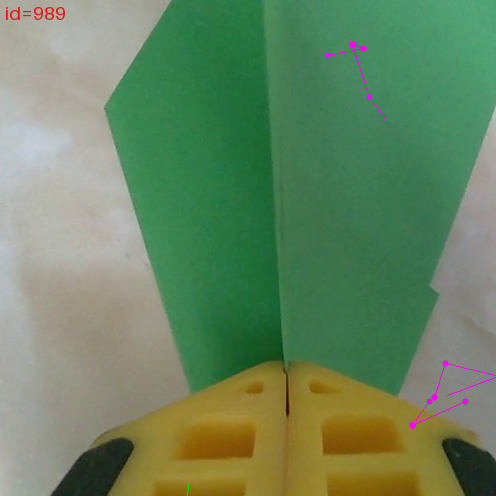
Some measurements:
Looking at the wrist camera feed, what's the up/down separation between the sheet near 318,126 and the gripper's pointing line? Up by 3.4 centimetres.
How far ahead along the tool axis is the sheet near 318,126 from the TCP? 5.9 centimetres.
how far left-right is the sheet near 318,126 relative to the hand Right by 1.0 centimetres.
